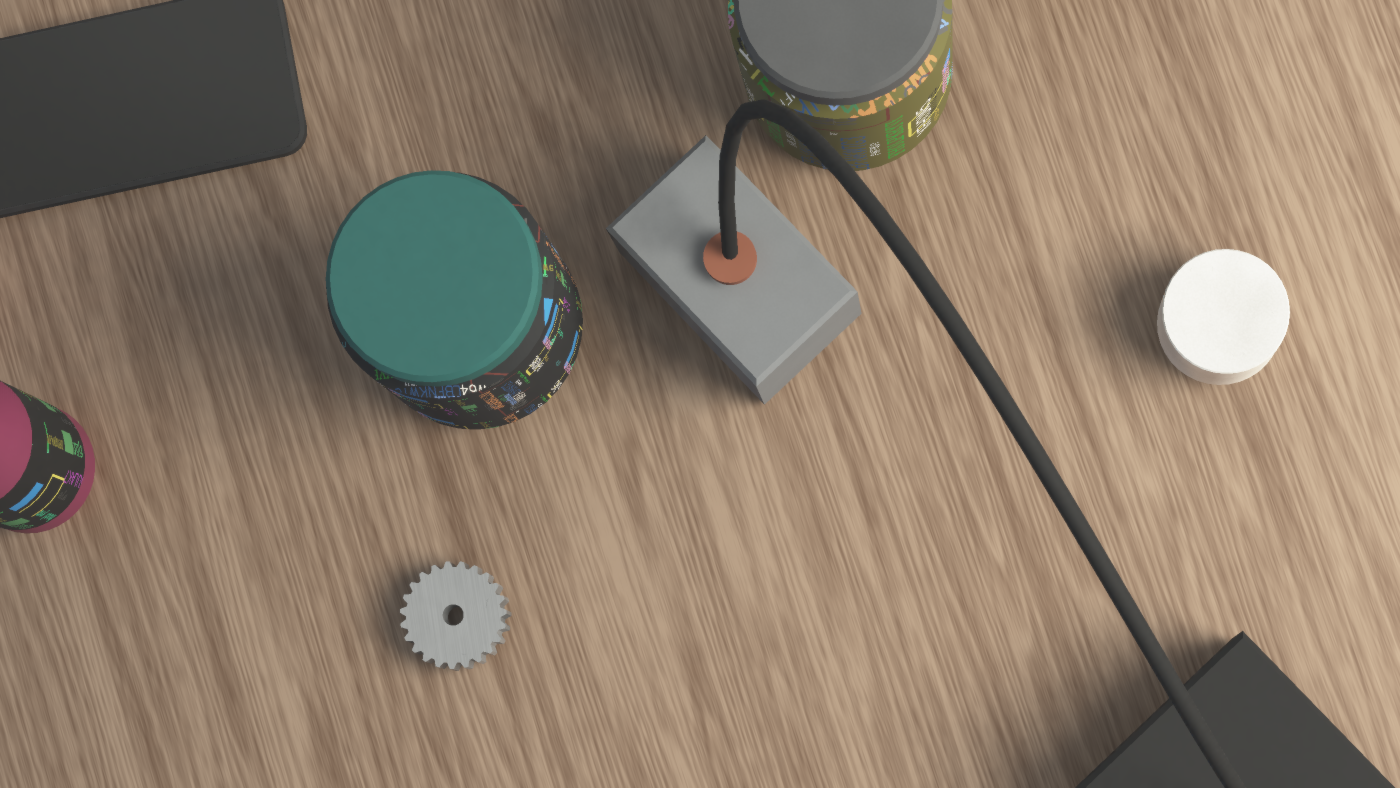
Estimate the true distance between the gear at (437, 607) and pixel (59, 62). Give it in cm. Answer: 27
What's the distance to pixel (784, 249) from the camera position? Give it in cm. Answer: 119
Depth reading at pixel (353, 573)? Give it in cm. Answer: 124
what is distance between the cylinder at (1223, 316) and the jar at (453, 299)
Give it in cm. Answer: 30
